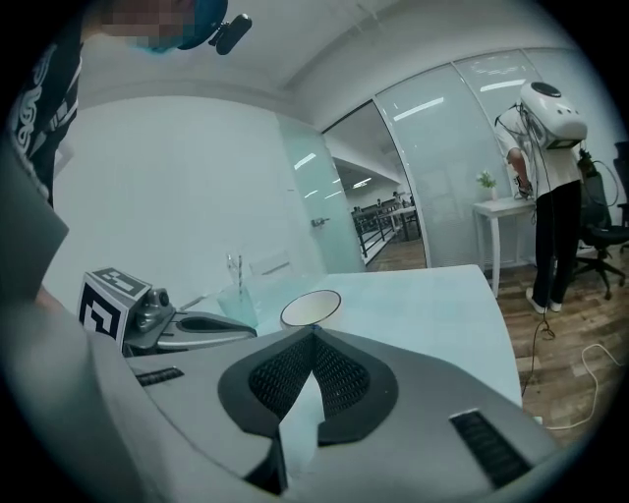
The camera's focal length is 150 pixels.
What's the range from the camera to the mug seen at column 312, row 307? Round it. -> The depth is 8 inches.
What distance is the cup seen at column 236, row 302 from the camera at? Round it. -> Close to 12 inches.
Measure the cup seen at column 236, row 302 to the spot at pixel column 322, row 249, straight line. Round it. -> Looks like 50 inches.
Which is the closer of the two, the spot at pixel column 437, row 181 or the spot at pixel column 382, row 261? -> Going with the spot at pixel column 437, row 181.
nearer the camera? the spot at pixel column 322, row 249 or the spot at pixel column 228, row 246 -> That's the spot at pixel column 228, row 246.
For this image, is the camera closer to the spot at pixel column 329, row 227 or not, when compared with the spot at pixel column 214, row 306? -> no
